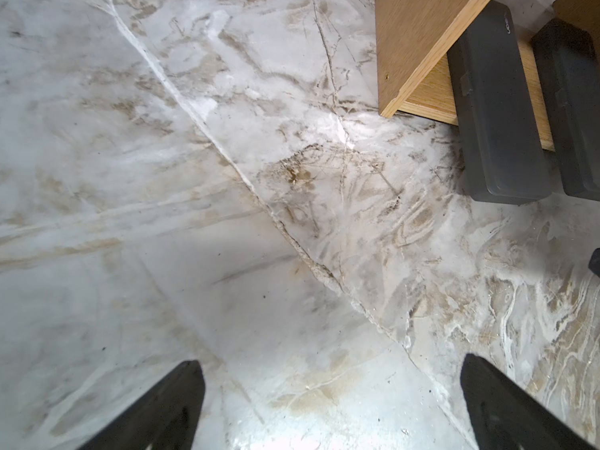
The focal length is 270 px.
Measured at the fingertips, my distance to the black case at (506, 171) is 21.4 cm.
